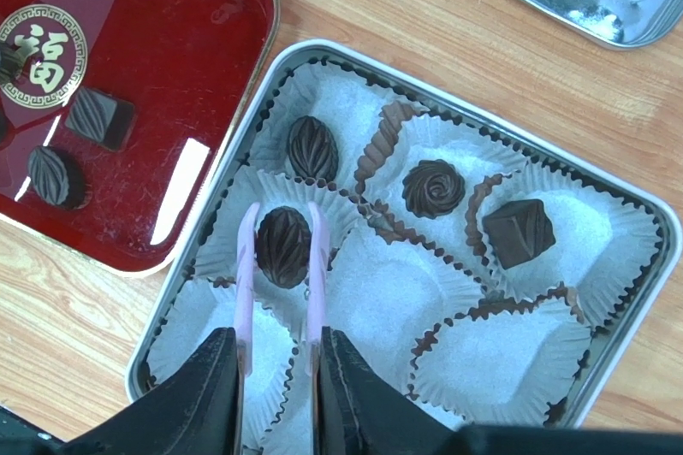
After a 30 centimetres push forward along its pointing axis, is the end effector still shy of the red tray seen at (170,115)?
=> no
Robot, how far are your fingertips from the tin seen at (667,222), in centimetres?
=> It's 17.6 centimetres.
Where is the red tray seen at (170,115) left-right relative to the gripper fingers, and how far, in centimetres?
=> I'd say 5.4 centimetres left.
